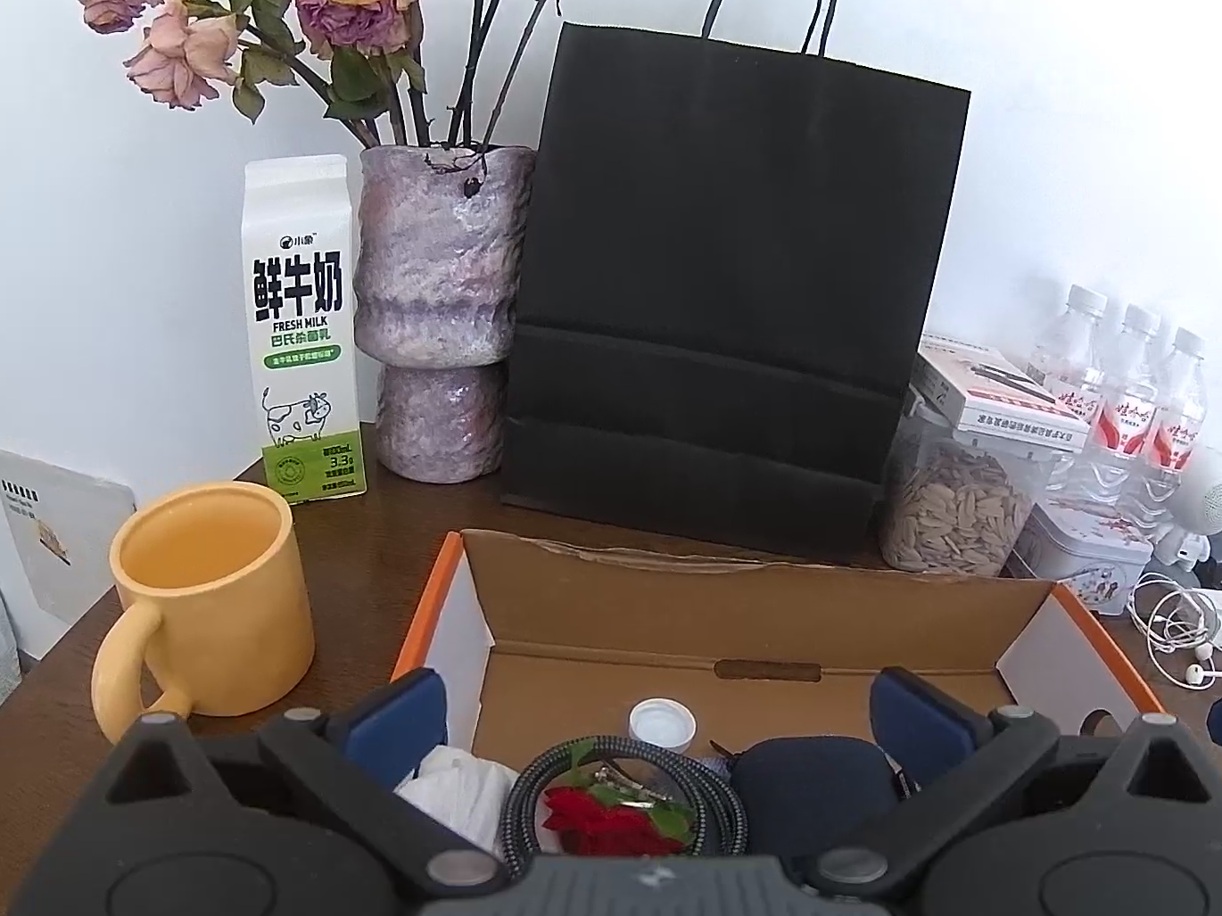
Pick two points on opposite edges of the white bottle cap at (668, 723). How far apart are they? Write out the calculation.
Real size ≈ 3.2 cm
Opposite edges: (630, 711), (696, 733)
Size in the image = sqrt((696 - 630)^2 + (733 - 711)^2) = 70 px
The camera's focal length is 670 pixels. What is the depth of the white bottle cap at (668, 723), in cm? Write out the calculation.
Depth = focal length * real size / size in the image = 670 * 3.2 / 70 = 30.6 cm
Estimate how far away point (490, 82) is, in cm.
40.8
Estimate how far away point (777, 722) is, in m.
0.317
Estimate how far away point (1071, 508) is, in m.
0.458
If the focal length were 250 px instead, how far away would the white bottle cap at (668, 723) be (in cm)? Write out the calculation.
Depth = focal length * real size / size in the image = 250 * 3.2 / 70 = 11.4 cm
